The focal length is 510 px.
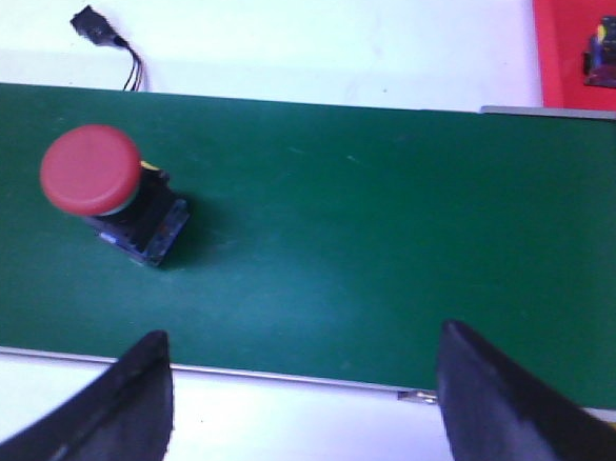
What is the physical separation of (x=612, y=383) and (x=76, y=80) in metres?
0.382

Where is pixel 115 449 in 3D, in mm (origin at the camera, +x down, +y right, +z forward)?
(35, -31, 84)

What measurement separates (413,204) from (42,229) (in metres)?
0.192

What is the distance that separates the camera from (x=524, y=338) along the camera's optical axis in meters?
0.243

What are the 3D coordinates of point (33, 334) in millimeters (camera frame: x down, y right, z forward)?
(50, -133, 252)

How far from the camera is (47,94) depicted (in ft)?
0.963

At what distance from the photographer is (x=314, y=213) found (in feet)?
0.877

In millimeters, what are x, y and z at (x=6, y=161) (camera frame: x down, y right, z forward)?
(-37, -163, 282)

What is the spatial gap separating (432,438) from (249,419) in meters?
0.104

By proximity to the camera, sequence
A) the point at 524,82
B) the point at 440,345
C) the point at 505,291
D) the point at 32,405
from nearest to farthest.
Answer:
the point at 440,345
the point at 505,291
the point at 32,405
the point at 524,82

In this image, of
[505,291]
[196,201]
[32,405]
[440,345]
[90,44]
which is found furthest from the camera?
[90,44]

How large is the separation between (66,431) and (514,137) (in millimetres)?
260

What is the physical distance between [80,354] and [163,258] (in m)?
0.059

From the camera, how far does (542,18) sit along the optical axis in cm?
34.6

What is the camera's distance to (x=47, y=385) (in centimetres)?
30.8

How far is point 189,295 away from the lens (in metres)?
0.255

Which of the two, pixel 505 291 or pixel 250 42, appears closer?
pixel 505 291

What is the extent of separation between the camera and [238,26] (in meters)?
0.392

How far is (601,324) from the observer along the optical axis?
0.244 meters

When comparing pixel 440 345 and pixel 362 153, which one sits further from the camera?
pixel 362 153

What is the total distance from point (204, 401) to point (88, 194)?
0.530 ft

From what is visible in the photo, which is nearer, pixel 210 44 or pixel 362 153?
pixel 362 153

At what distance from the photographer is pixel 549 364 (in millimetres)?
238
